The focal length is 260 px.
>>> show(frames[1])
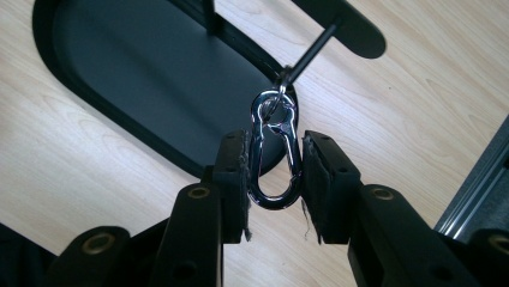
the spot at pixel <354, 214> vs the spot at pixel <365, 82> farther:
the spot at pixel <365, 82>
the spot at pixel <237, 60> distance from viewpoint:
0.30 meters
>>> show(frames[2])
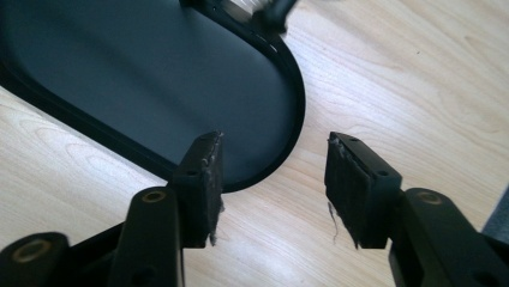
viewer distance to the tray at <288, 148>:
0.25 meters
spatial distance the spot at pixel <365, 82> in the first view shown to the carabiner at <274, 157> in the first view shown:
0.15 meters
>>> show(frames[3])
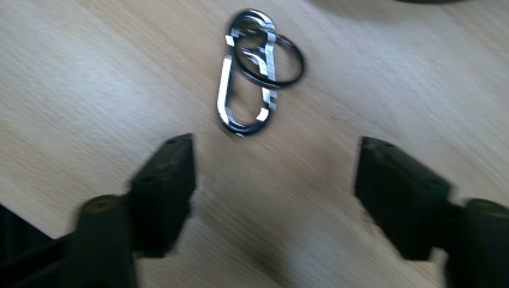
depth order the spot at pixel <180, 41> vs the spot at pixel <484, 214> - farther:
the spot at pixel <180, 41>
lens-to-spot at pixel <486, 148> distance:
0.12 meters
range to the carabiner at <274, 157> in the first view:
0.31 meters
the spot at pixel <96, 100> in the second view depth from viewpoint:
0.24 meters
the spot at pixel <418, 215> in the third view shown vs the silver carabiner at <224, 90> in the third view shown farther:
the silver carabiner at <224, 90> in the third view shown
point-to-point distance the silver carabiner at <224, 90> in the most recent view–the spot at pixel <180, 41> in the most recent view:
0.03 meters
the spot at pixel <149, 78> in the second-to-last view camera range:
0.24 meters
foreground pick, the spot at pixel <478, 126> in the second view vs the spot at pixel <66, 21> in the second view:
the spot at pixel <66, 21> in the second view
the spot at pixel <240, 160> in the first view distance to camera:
0.08 meters
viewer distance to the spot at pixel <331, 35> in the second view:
0.25 meters
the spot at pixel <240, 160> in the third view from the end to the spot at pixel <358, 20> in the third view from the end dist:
0.08 meters
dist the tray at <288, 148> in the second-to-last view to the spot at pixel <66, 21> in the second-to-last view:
0.23 meters
